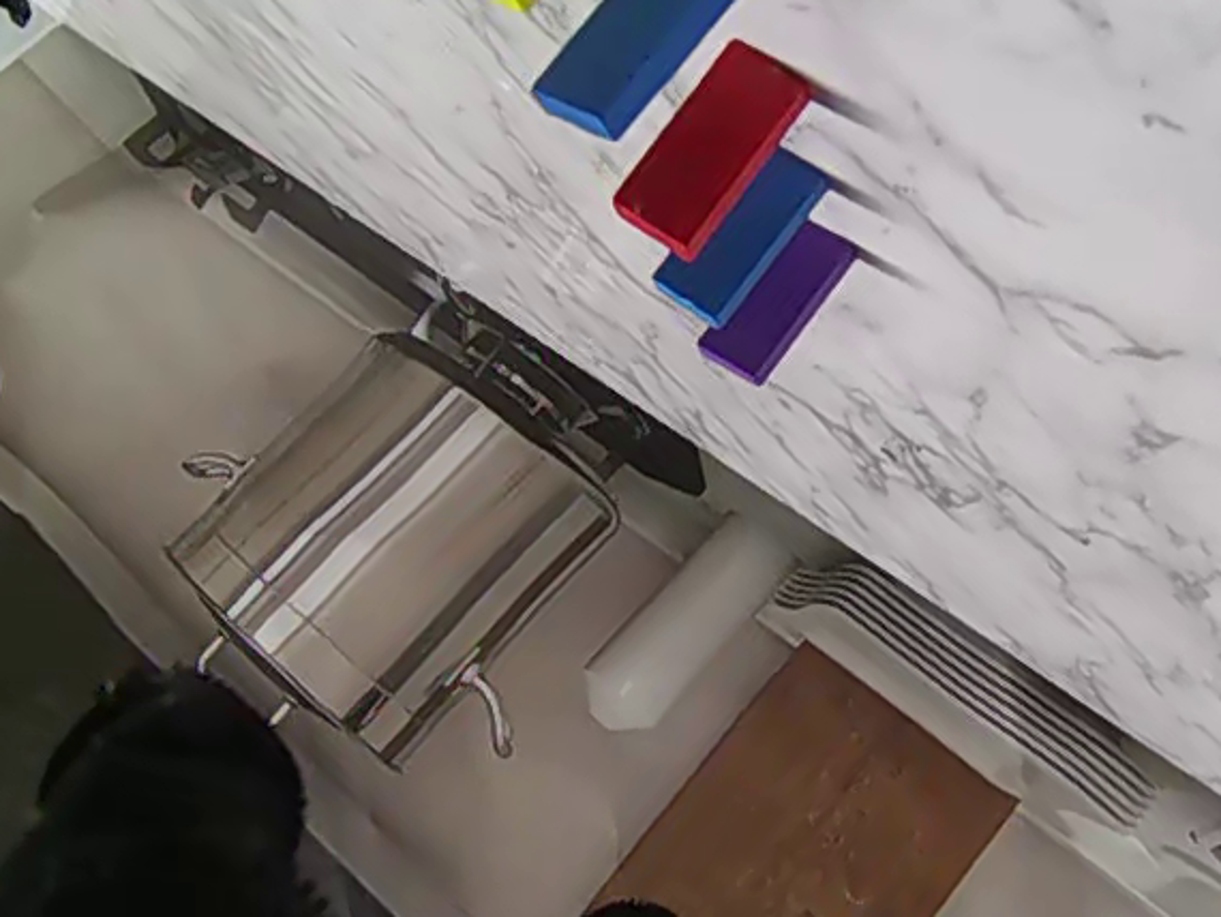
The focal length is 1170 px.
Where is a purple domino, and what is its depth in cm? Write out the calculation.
Position in the image: (804, 266)
Edges: (726, 368), (833, 234)
Size in the image = √((833 - 726)² + (368 - 234)²) = 171 px
True size ≈ 4.4 cm
Distance = focal length × true size / size in the image = 1170 × 4.4 / 171 = 30.1 cm
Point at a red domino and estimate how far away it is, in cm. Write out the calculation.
Position in the image: (718, 138)
Edges: (650, 231), (775, 63)
Size in the image = √((775 - 650)² + (231 - 63)²) = 209 px
True size ≈ 4.4 cm
Distance = focal length × true size / size in the image = 1170 × 4.4 / 209 = 24.6 cm
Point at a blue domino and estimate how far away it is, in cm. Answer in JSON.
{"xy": [643, 31], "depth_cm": 21.3}
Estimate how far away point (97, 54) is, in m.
0.989
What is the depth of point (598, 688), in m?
0.804
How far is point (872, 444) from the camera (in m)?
0.455
